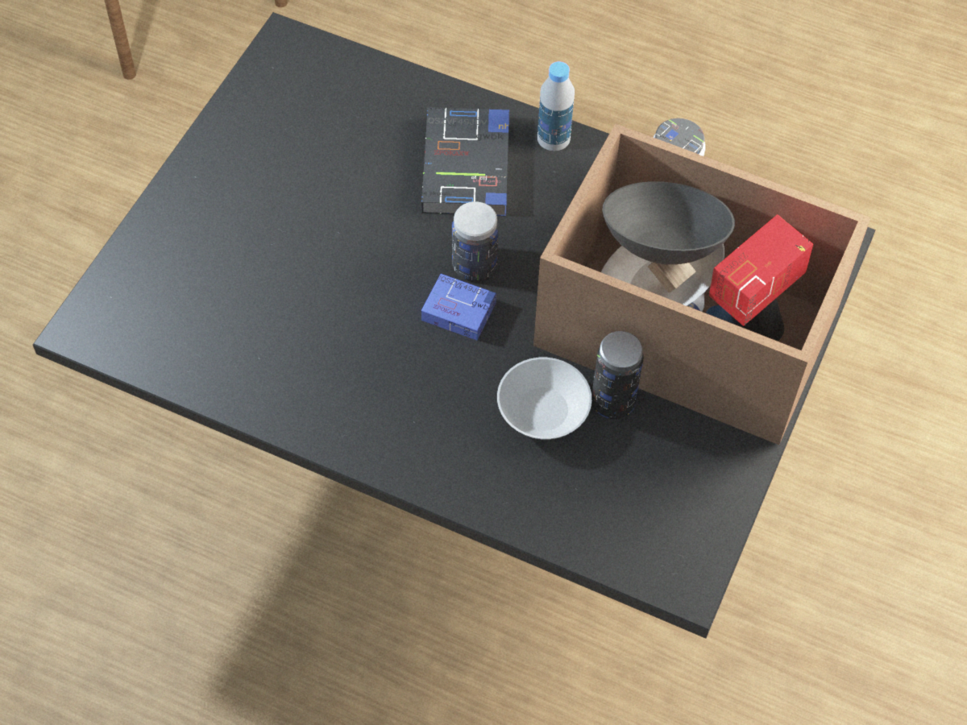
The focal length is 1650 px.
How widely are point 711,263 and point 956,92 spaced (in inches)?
59.57

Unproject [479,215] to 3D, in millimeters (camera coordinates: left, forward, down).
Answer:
(6, 2385, -212)

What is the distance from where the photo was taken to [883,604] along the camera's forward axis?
2.935 metres

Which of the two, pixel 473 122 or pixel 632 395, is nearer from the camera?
pixel 632 395

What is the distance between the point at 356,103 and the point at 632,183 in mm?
505

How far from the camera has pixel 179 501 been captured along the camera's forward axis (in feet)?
9.912

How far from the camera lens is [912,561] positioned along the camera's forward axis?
2.980 metres

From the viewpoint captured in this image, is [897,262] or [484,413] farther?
[897,262]

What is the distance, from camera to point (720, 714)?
2823 mm

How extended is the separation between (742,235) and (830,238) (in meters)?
0.138

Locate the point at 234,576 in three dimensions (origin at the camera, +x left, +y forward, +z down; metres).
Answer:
(0.445, 2.944, 0.381)

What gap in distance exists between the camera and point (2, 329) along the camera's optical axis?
10.538 ft

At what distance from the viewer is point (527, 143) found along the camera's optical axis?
2.605 metres

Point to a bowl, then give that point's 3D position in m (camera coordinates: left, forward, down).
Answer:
[544,398], at (-0.087, 2.354, 0.051)

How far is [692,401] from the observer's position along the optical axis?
91.93 inches

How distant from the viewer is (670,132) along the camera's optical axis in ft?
8.003

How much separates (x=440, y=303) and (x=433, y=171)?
0.244 metres

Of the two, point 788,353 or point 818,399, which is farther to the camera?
point 818,399

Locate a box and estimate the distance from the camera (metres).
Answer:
(760,270), 2.202 metres
